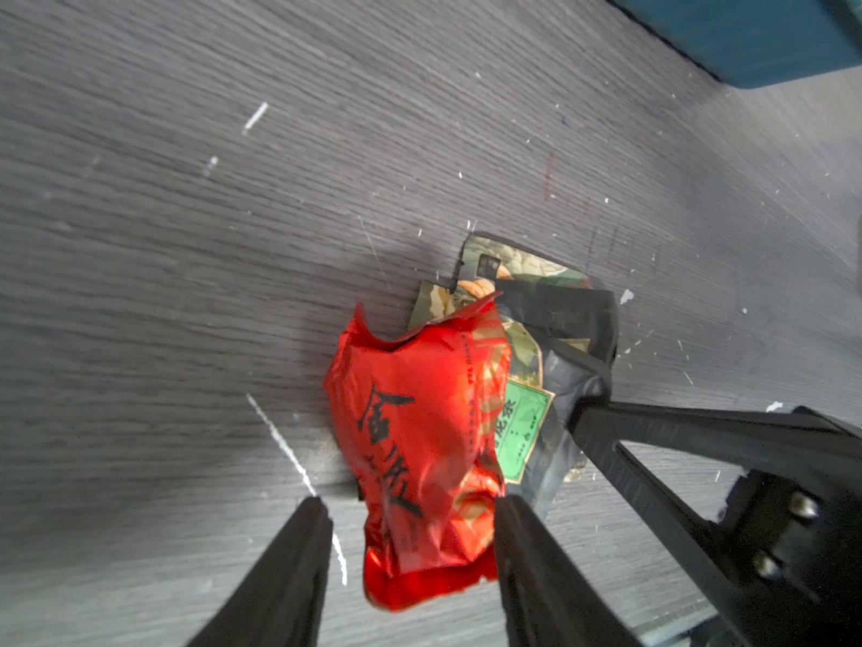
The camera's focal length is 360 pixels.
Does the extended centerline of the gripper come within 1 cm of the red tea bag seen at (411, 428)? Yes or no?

No

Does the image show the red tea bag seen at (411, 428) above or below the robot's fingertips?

Above

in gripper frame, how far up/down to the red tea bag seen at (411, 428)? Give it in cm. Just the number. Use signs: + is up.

2.2

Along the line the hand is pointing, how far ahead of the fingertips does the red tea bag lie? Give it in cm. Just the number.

0.9

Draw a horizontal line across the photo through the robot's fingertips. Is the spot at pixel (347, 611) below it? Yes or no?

Yes

